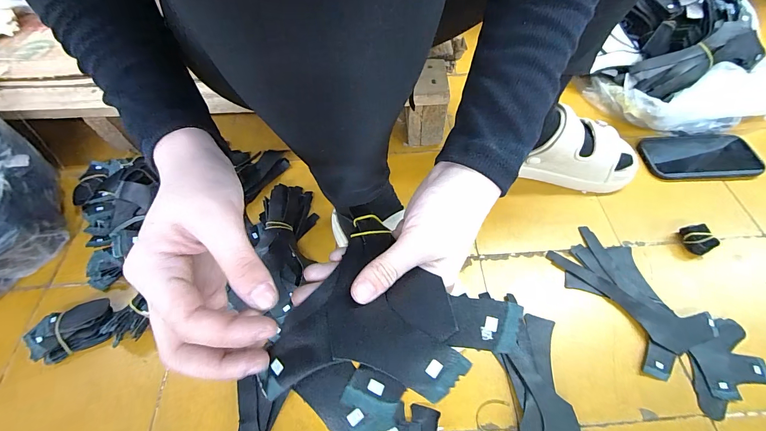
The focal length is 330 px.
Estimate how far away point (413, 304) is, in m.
0.178
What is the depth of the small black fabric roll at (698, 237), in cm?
44.9
